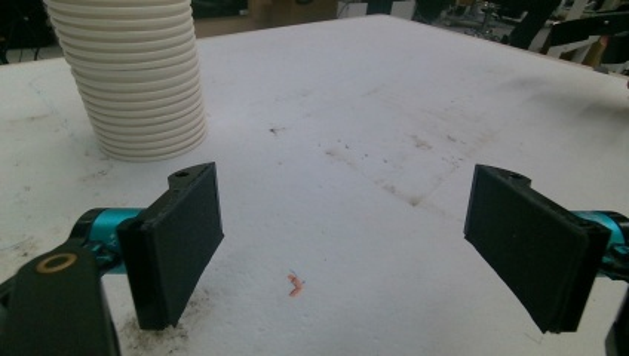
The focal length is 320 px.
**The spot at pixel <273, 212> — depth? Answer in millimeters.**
174

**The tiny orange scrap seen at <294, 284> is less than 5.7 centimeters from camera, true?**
No.

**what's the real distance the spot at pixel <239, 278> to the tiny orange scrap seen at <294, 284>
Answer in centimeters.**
2.4

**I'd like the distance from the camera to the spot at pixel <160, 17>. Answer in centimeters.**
16.8

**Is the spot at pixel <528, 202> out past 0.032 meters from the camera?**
Yes.

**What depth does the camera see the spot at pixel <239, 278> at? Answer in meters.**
0.139

